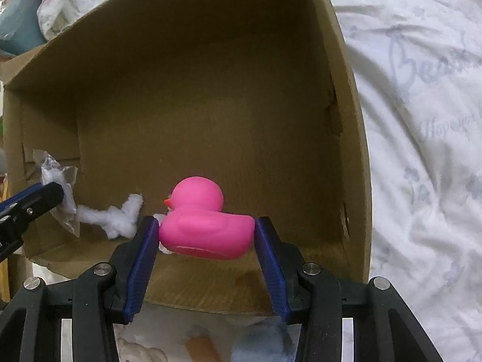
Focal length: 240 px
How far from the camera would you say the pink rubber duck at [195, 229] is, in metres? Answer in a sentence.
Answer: The pink rubber duck at [195, 229] is at a depth of 0.101 m.
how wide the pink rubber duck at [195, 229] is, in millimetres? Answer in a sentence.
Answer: The estimated width of the pink rubber duck at [195, 229] is 39 mm.
